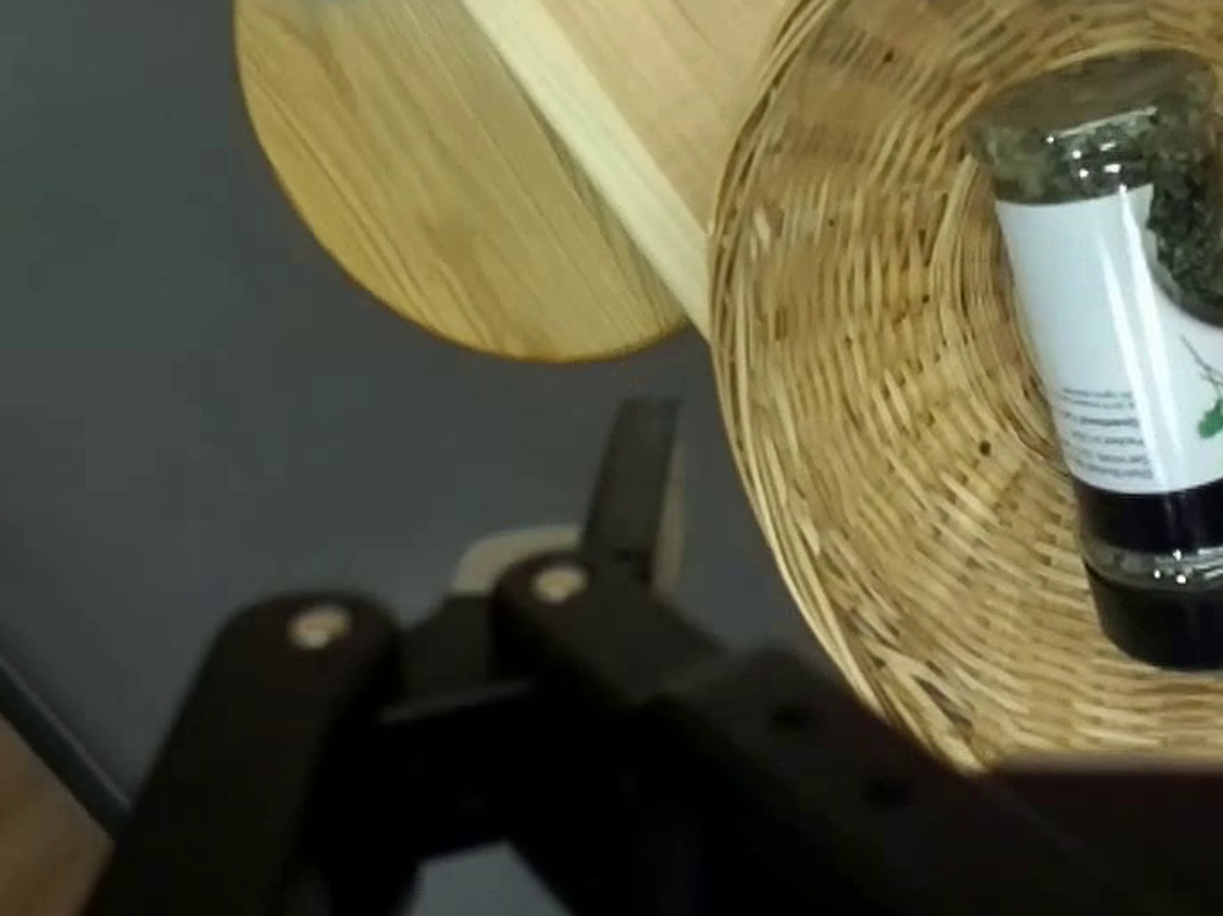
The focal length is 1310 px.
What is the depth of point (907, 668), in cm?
30.7
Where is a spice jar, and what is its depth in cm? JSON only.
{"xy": [1097, 147], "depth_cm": 24.8}
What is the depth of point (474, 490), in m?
1.639
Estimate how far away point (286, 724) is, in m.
0.093
